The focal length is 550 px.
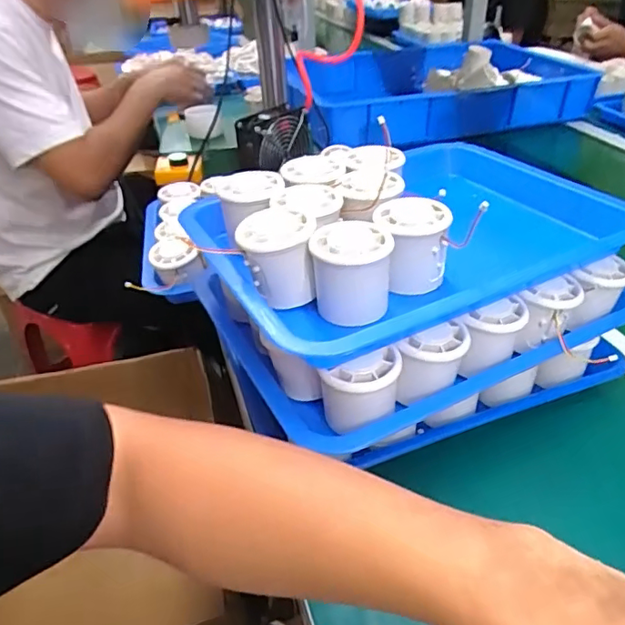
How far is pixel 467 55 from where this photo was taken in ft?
4.282

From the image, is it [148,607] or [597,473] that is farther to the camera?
[148,607]

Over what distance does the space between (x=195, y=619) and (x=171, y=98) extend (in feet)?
3.118

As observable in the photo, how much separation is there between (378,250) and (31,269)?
903 mm

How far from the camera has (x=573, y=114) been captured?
1.151 metres

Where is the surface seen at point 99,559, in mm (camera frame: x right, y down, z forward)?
(-308, 360, 803)

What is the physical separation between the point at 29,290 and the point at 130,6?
1.252 metres

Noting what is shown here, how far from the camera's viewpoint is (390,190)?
0.450 m

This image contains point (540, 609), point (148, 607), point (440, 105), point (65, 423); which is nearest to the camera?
point (540, 609)

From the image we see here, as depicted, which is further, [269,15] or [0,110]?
[269,15]

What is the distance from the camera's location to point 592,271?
1.426ft

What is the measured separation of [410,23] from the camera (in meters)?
2.099

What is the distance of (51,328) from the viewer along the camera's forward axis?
1184 millimetres

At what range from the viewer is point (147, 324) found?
3.935 ft

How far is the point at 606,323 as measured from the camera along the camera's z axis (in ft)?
1.436

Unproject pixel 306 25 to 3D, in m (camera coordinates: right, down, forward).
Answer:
(-0.010, -0.539, 1.039)

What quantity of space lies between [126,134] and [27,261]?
0.332 meters

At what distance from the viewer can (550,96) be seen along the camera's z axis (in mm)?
1116

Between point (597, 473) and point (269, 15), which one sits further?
point (269, 15)

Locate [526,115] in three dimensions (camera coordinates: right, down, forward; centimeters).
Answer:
(44.8, -41.1, 112.9)

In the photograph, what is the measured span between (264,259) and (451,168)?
0.307 metres

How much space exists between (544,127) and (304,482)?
44.75 inches

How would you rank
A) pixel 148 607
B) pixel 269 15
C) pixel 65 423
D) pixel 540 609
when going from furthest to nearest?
pixel 269 15 > pixel 148 607 > pixel 65 423 > pixel 540 609
